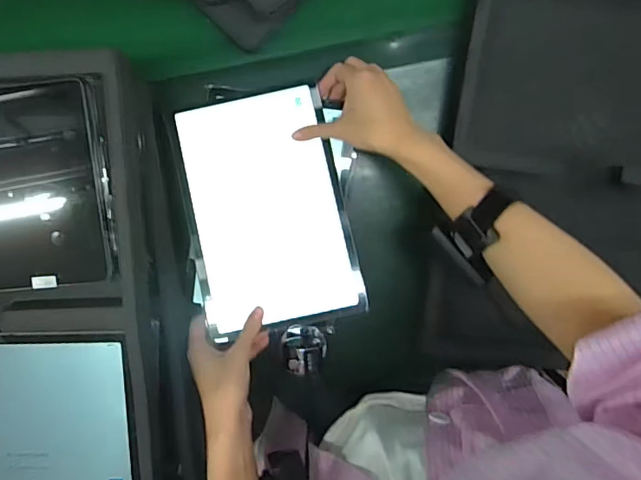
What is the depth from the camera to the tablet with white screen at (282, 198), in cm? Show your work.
Opposite edges: (240, 97), (291, 324)
True size across the line of sight ≈ 25.0 cm
Apparent size = √((291 - 240)² + (324 - 97)²) = 233 px
Focal length ≈ 490 px
Distance from the camera = focal length × true size / apparent size = 490 × 25.0 / 233 = 52.6 cm
